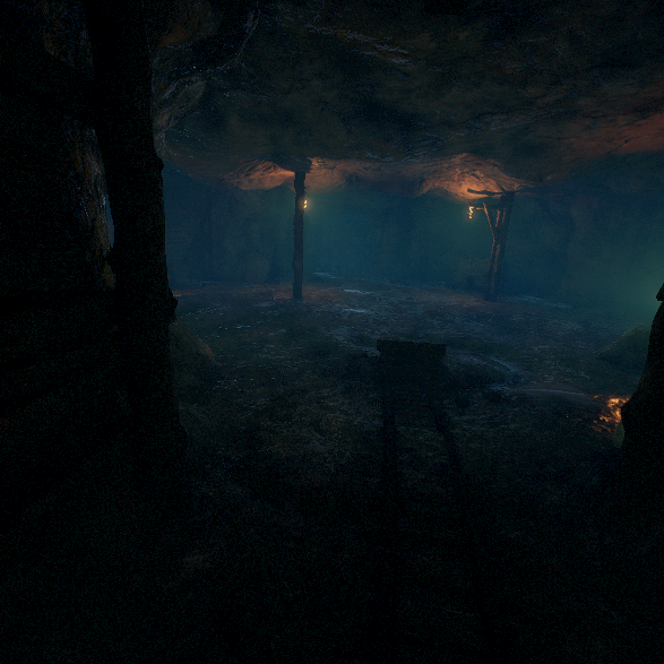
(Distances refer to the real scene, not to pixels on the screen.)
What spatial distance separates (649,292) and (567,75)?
1569 centimetres

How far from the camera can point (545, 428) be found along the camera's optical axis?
483 centimetres

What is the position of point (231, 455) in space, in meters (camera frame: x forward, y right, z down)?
(4.09, -1.13, 1.39)

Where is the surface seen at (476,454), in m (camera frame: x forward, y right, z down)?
(4.20, 1.72, 1.45)

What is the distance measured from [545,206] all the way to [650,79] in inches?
603

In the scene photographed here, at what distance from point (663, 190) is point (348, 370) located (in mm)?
14477

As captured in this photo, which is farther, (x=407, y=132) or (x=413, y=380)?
(x=407, y=132)

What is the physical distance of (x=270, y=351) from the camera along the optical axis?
316 inches

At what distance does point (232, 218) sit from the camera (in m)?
19.7

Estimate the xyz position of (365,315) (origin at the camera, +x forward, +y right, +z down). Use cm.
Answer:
(1209, 114, -55)

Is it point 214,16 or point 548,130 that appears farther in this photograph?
point 548,130

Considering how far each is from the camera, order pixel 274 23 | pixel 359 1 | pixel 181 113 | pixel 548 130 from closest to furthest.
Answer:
pixel 359 1
pixel 274 23
pixel 181 113
pixel 548 130

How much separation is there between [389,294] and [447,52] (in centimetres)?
1162

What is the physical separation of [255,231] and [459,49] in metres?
17.3

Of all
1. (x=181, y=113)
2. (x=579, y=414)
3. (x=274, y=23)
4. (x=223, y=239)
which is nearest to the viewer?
(x=274, y=23)

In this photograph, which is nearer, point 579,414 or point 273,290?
point 579,414

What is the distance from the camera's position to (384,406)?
534 centimetres

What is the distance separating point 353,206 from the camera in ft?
80.9

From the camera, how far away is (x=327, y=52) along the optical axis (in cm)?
534

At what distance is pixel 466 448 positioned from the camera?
14.2ft

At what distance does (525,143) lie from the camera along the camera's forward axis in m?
8.98

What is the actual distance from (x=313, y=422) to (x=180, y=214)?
15.7m

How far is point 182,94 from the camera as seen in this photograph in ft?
20.0
